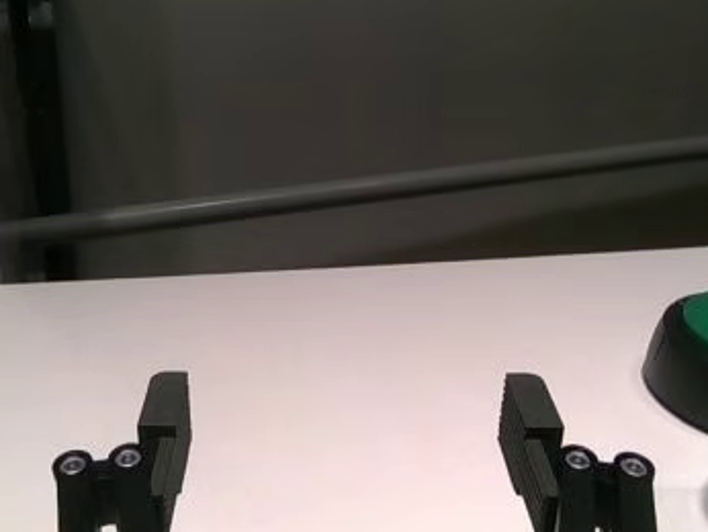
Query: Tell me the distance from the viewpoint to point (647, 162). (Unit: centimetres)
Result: 84.0cm
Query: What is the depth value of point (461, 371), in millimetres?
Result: 393mm
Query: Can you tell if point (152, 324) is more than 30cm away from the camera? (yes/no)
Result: yes
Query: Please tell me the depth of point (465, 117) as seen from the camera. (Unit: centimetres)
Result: 95.8cm
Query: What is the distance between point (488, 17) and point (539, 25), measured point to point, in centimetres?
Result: 6.7cm
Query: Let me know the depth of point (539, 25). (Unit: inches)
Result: 36.7in
